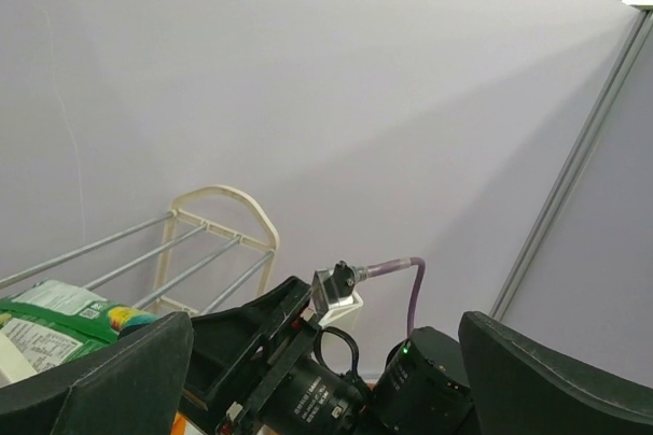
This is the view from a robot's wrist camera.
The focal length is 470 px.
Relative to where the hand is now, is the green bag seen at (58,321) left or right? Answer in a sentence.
Relative to the gripper, the green bag is on the left.
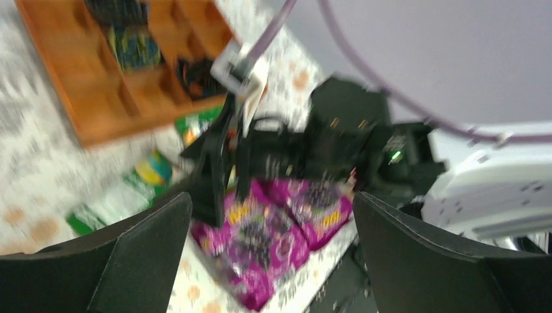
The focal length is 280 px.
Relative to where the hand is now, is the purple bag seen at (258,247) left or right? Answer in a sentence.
Relative to the gripper, the purple bag seen at (258,247) is on the left.
